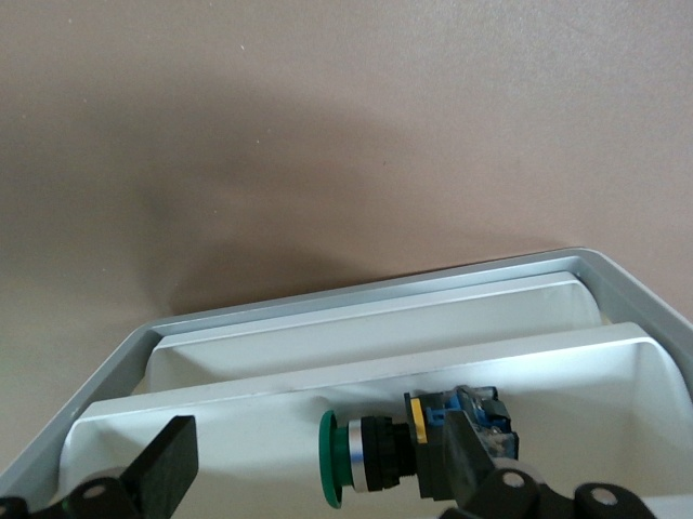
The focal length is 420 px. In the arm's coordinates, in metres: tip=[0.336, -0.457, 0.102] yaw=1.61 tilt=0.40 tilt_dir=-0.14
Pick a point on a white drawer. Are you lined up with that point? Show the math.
White drawer: pixel (325, 373)
Spot straight below the gripper: (328, 390)
Gap right in the image ≈ -0.002 m
Gap up in the image ≈ 0.003 m
Image right, in the arm's axes = (cos(yaw), sin(yaw)) = (cos(1.61), sin(1.61)) = (-0.039, 0.999)
Image up, in the arm's axes = (-sin(yaw), cos(yaw)) = (-0.999, -0.039)
Move = gap right × image right + gap up × image up = -0.002 × (-0.039, 0.999) + 0.003 × (-0.999, -0.039) = (-0.003, -0.002) m
Goal = tip + move = (0.336, -0.457) + (-0.003, -0.002) = (0.333, -0.459) m
Length of the move = √((-0.003)² + (-0.002)²) = 0.004 m
Lined up (within 0.02 m)? 0.004 < 0.02, so yes
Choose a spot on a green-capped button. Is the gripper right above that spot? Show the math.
Green-capped button: pixel (374, 454)
Spot straight below the gripper: (328, 390)
Gap right in the image ≈ 0.021 m
Gap up in the image ≈ -0.008 m
Image right, in the arm's axes = (cos(yaw), sin(yaw)) = (cos(1.61), sin(1.61)) = (-0.039, 0.999)
Image up, in the arm's axes = (-sin(yaw), cos(yaw)) = (-0.999, -0.039)
Move = gap right × image right + gap up × image up = 0.021 × (-0.039, 0.999) + (-0.008) × (-0.999, -0.039) = (0.007, 0.021) m
Goal = tip + move = (0.336, -0.457) + (0.007, 0.021) = (0.343, -0.436) m
Length of the move = √(0.007² + 0.021²) = 0.022 m
Lined up (within 0.02 m)? 0.022 ≥ 0.02, so no
